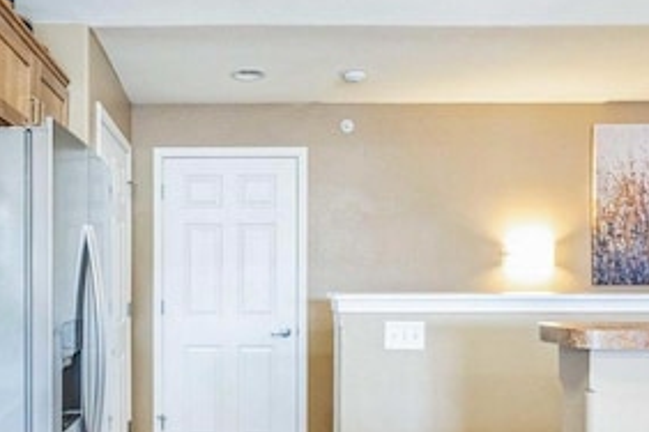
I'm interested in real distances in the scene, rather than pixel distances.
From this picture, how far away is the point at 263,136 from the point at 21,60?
2275mm

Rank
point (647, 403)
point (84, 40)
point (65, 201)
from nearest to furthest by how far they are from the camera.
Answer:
point (647, 403) < point (65, 201) < point (84, 40)

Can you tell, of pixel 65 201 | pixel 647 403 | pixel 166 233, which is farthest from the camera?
pixel 166 233

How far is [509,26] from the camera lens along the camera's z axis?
10.4 feet

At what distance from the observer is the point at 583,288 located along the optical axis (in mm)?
4588

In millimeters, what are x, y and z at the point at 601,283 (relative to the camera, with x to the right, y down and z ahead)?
(1767, 470, 4636)

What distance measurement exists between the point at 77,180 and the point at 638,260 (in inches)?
153

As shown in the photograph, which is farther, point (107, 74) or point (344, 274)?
point (344, 274)

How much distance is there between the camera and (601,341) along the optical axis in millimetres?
1523

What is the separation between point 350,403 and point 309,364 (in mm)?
1446

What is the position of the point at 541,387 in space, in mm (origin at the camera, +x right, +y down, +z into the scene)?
(926, 763, 3010)

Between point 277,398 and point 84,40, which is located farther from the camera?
point 277,398

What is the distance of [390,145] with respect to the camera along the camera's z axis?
4.52 m

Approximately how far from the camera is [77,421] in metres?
1.97

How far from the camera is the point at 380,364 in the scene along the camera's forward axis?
290cm

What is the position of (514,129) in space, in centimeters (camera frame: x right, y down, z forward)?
(120, -54, 466)

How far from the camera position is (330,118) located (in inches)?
176

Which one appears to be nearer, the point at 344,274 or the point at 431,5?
the point at 431,5

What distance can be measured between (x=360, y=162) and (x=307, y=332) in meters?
1.18

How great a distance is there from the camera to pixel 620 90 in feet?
14.7

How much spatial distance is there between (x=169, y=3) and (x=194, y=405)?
2.54 m

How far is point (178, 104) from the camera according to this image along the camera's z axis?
14.0 feet

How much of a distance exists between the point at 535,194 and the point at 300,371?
193 cm
